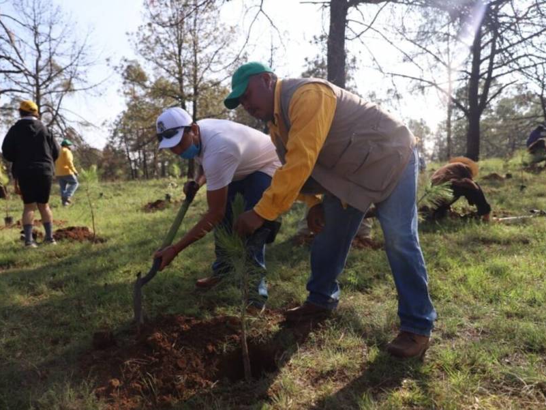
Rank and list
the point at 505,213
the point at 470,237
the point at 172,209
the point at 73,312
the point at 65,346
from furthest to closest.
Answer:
the point at 172,209
the point at 505,213
the point at 470,237
the point at 73,312
the point at 65,346

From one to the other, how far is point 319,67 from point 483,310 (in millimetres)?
15676

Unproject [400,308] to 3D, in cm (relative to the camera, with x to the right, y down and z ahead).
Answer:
(75, 61, 240)

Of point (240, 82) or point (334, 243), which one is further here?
point (334, 243)

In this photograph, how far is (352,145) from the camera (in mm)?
2201

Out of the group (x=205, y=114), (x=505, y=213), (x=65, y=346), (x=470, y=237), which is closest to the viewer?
(x=65, y=346)

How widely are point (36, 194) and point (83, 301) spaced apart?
7.57 feet

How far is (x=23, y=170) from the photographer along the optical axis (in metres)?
4.92

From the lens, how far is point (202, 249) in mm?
4938

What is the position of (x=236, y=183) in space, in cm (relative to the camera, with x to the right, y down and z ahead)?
(-30, -18, 332)

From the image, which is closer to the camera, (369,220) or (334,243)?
(334,243)

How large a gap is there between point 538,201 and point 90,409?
731cm

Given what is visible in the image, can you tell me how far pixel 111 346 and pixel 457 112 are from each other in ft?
96.0

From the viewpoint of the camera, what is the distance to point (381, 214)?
2.33 m

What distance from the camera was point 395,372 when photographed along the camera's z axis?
87.7 inches

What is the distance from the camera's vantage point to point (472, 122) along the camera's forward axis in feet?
42.0

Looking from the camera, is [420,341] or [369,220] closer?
[420,341]

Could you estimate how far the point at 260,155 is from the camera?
3.20 meters

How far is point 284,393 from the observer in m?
2.09

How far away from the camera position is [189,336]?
261cm

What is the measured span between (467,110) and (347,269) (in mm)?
11237

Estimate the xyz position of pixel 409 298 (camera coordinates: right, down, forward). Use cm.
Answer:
(77, 53, 230)

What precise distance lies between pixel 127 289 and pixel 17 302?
94 centimetres
